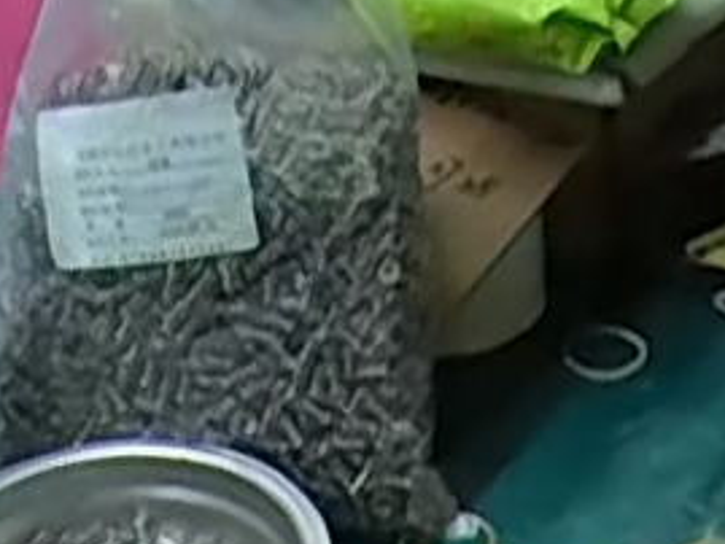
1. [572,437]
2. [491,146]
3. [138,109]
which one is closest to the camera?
[138,109]

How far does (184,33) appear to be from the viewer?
1.892 feet

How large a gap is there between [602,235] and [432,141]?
2.96 inches

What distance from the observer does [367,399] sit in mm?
547

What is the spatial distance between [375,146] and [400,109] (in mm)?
25

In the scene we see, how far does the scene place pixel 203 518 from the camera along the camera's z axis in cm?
54.1

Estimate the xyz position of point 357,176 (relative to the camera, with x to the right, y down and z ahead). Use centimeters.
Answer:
(-0.2, -3.1, 54.9)

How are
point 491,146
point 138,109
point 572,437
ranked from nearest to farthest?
point 138,109, point 572,437, point 491,146

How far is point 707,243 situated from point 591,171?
6.9cm

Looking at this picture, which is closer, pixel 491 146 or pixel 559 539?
pixel 559 539

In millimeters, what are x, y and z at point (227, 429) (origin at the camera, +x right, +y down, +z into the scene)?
(-43, 50, 547)

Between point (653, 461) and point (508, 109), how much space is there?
6.23 inches

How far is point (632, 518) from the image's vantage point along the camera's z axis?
55.7cm

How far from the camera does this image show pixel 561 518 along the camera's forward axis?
56.0 cm

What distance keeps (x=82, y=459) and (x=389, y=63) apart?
0.168 metres

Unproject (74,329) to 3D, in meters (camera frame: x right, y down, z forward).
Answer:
(-0.093, 0.019, 0.552)

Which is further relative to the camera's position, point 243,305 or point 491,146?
point 491,146

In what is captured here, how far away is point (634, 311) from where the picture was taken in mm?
659

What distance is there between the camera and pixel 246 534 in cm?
53.5

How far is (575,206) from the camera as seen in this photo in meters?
0.663

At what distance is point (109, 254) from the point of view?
0.539 m

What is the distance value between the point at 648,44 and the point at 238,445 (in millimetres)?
246

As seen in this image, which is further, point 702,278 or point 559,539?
point 702,278
